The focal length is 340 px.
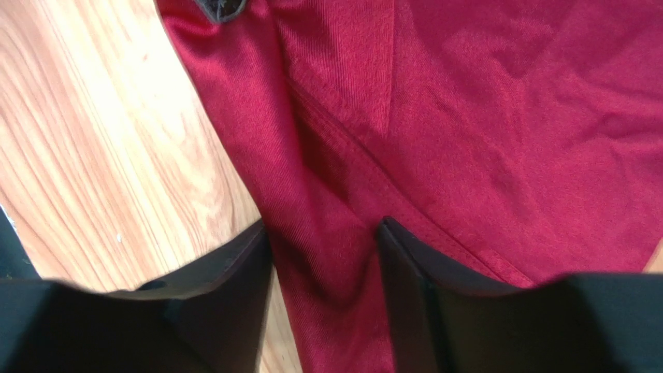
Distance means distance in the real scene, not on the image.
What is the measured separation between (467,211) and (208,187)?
0.12 metres

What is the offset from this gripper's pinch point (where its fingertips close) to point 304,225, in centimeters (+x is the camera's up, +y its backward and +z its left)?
(0.1, 1.2, 0.9)

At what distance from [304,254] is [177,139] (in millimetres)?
73

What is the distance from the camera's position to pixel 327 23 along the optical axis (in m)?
0.14

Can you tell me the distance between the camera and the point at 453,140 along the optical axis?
0.502 feet

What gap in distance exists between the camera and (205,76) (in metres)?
0.13

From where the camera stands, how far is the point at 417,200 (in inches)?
6.13

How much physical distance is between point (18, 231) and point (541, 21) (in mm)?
249

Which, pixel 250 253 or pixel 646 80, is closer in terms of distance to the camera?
pixel 250 253

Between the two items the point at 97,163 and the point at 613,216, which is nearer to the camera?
the point at 97,163

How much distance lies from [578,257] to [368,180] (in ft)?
0.39

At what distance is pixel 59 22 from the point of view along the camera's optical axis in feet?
0.43

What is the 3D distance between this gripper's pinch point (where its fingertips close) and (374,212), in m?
0.02

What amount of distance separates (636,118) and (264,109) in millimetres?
177

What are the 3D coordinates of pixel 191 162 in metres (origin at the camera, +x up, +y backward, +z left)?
(0.010, -0.146, 0.060)

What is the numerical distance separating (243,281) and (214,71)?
8.3 cm

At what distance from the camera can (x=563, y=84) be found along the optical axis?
15.5cm

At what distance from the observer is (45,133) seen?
0.14 metres

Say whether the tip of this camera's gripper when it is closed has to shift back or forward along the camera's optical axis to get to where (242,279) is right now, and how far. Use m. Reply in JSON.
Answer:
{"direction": "back", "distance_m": 0.059}

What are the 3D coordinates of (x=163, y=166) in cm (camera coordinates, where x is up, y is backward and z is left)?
(0.8, -14.5, 7.1)

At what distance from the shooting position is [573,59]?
15.3cm

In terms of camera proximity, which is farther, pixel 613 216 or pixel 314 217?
pixel 613 216

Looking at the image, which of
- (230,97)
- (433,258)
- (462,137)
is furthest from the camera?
(462,137)

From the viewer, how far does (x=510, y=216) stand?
0.16 metres

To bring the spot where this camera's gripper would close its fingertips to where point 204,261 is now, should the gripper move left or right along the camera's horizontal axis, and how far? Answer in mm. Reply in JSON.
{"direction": "left", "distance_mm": 34}

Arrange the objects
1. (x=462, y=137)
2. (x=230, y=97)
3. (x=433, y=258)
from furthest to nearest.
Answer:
(x=462, y=137) > (x=230, y=97) > (x=433, y=258)

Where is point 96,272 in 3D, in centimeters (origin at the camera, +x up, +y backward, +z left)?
(-3.9, -14.9, 10.4)
